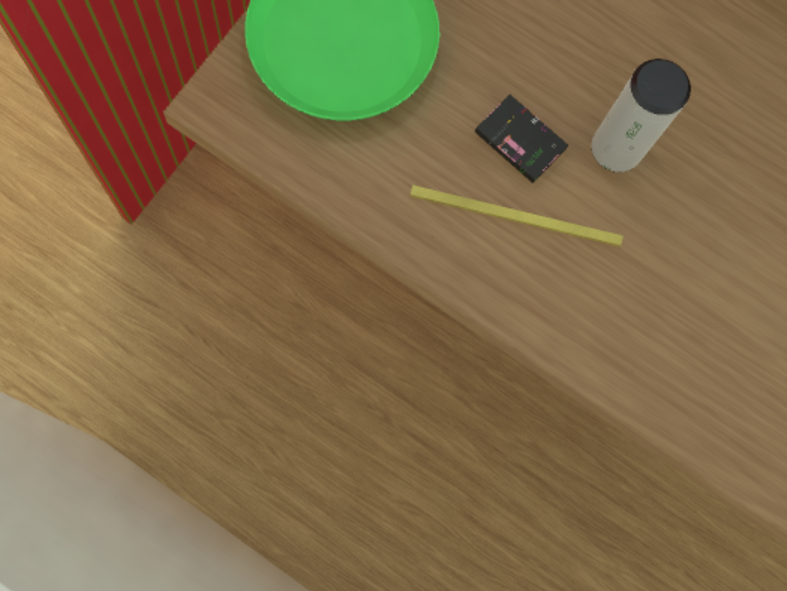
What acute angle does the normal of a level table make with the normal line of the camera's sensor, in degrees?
Around 16 degrees.
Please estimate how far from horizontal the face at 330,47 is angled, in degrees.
Around 0 degrees.
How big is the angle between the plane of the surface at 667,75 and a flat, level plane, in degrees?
Around 0 degrees.
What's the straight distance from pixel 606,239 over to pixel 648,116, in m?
Around 0.138m.
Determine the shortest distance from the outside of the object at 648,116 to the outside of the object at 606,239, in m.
Around 0.064m.
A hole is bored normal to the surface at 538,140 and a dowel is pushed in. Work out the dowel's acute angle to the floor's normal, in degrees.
Around 0 degrees.
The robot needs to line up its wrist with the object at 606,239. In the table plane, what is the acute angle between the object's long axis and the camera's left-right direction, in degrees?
Around 13 degrees.
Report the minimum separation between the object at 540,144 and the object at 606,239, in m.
Around 0.033m.
